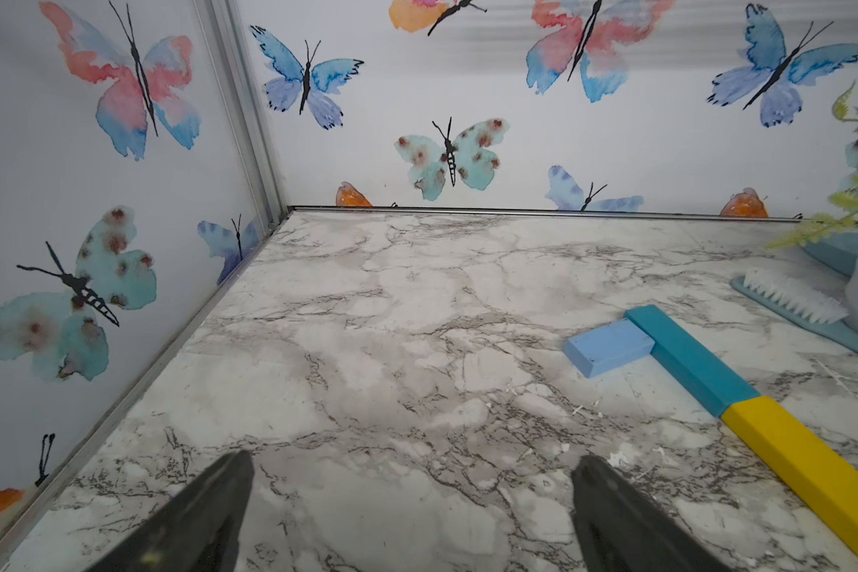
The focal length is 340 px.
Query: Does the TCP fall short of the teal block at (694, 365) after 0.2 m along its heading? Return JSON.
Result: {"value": false}
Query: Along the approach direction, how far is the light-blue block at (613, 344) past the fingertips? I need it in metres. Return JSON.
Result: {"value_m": 0.150}
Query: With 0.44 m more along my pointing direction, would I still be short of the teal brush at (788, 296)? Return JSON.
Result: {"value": false}
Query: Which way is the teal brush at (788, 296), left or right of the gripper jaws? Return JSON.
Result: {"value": "right"}
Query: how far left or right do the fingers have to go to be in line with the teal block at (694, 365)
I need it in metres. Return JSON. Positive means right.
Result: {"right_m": 0.210}
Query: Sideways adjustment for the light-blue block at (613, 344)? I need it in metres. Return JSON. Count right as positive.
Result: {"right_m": 0.162}
